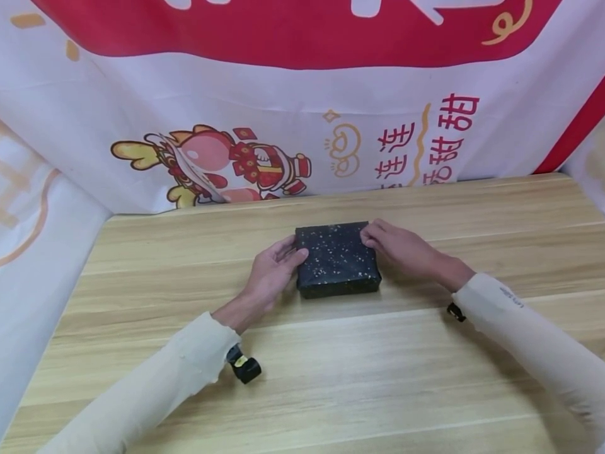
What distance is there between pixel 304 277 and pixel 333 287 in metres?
0.048

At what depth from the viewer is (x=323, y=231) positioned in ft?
1.711

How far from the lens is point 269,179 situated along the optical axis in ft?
2.148

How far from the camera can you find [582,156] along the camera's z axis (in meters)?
0.550

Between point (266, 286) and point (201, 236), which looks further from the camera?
point (201, 236)

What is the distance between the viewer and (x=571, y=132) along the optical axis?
52.2 centimetres

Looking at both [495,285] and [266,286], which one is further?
[266,286]

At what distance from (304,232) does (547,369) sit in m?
0.388

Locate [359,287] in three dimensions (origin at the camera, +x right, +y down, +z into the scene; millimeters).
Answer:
(91, 107, 471)

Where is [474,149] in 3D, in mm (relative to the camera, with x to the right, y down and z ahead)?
(333, -168, 546)

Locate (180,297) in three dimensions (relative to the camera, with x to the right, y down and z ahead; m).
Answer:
(-0.208, 0.135, 0.563)

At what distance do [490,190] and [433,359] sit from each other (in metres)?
0.419

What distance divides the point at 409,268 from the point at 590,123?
1.605 ft

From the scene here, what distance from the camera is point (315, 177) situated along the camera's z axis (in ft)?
2.045

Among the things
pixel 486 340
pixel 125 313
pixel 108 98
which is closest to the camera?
pixel 486 340

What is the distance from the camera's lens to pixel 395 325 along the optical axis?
46.5 cm

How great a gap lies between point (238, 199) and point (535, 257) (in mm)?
605

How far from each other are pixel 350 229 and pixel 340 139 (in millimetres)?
174

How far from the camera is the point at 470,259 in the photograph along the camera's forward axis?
50.7 cm

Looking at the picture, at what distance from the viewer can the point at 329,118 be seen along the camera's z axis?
0.485 meters

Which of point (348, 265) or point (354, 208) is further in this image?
point (354, 208)

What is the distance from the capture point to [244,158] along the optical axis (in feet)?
1.975

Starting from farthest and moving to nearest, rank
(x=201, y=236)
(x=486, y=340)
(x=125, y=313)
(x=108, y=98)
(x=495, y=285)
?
(x=201, y=236) > (x=125, y=313) > (x=108, y=98) > (x=486, y=340) > (x=495, y=285)
